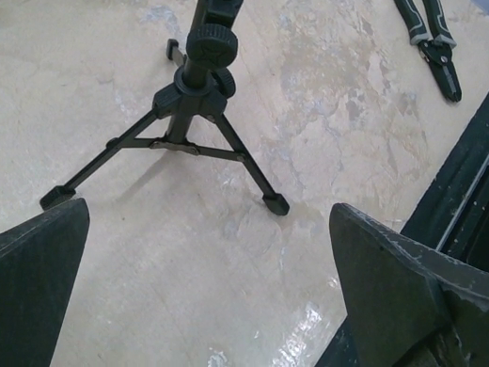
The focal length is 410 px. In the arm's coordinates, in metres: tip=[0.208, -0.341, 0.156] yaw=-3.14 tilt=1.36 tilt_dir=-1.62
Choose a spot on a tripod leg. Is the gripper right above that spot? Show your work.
Tripod leg: at (274, 199)
Spot straight below the gripper: (164, 283)
Gap right in the picture ~ 0.073 m
Gap up in the picture ~ 0.060 m
Picture right, in the arm's axes = (cos(yaw), sin(yaw)) = (cos(-3.14), sin(-3.14)) = (-1.000, -0.002)
Picture up, in the arm's axes = (-sin(yaw), cos(yaw)) = (0.002, -1.000)
Move = gap right * picture right + gap up * picture up = 0.073 * (-1.000, -0.002) + 0.060 * (0.002, -1.000) = (-0.073, -0.060) m
Goal = tip + move = (0.208, -0.341) + (-0.073, -0.060) = (0.135, -0.401) m
Length of the move = sqrt((-0.073)**2 + (-0.060)**2) = 0.094 m
Lined up (within 0.02 m)? 0.094 >= 0.02, so no
